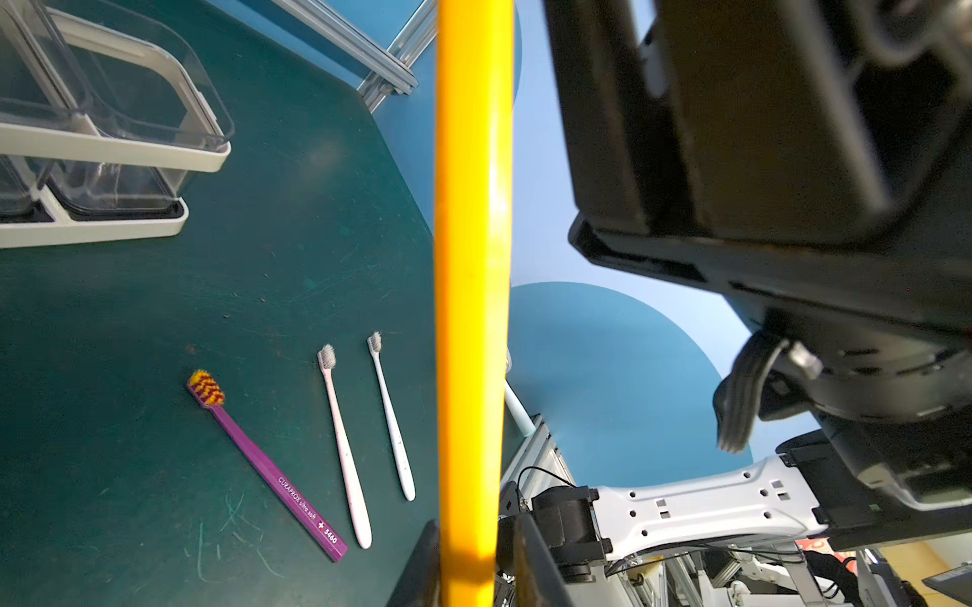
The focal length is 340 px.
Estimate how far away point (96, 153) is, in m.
0.18
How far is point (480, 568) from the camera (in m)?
0.07
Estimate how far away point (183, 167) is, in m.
0.23
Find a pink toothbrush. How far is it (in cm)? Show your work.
Location: (204, 388)
Opposite edges: (193, 374), (341, 558)
Apparent span = √((341 - 193)² + (558 - 374)²) = 236 px
Actual span ≈ 17.6 cm
Depth = focal length × actual span / apparent span = 340 × 17.6 / 236 = 25.4 cm
